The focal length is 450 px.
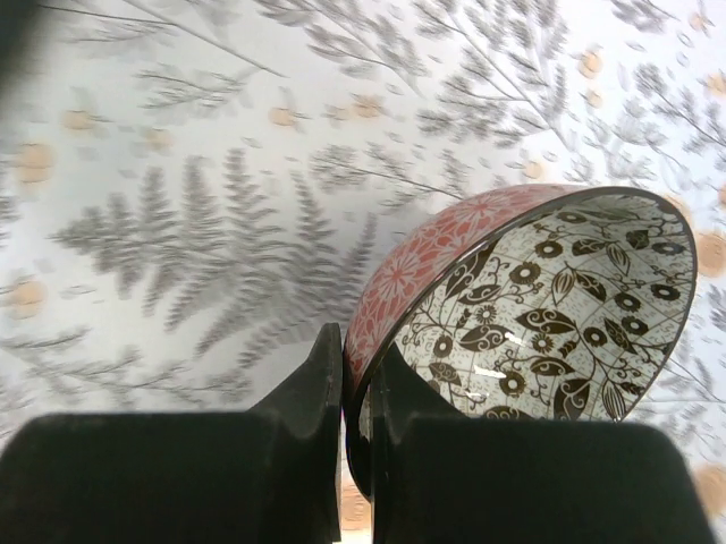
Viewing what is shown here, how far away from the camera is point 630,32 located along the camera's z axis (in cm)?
24.6

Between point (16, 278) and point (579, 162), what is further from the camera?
point (579, 162)

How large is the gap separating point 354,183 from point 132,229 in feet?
0.347

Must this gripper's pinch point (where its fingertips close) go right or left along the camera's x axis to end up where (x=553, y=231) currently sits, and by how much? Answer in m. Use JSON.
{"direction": "right", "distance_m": 0.070}

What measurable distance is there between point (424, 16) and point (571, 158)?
0.358 feet

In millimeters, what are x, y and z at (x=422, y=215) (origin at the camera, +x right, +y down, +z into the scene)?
(31, -32, 231)

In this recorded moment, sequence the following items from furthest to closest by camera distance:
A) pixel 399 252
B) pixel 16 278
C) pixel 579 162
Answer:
pixel 579 162
pixel 16 278
pixel 399 252

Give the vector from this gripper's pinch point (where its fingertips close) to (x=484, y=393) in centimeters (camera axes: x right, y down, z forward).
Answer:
(5.1, 2.9, 3.3)

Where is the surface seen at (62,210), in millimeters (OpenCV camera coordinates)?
(-132, -30, 194)

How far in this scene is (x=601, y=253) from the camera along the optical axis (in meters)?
0.160

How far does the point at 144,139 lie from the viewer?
0.651 feet

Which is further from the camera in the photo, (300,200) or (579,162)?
(579,162)

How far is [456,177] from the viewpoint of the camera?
233 millimetres

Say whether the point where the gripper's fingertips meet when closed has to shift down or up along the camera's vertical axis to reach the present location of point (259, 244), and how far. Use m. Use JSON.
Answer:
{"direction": "up", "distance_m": 0.035}

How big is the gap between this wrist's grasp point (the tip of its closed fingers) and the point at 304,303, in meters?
0.078

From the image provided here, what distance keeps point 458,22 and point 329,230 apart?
0.125 metres

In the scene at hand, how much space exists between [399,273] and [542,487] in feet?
0.284

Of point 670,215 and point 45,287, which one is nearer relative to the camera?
point 670,215

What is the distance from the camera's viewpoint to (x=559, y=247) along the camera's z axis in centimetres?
16.5

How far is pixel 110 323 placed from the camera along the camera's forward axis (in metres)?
0.203

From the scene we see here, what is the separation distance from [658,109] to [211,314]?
0.894 feet

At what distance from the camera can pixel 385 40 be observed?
0.217 meters

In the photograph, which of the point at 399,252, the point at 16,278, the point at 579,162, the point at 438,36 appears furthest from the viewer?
the point at 579,162

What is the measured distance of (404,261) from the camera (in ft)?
0.391

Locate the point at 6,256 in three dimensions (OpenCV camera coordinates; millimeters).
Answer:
(-155, -9, 191)

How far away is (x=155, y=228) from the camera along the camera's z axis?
0.667 ft

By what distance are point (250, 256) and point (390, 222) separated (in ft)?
0.236
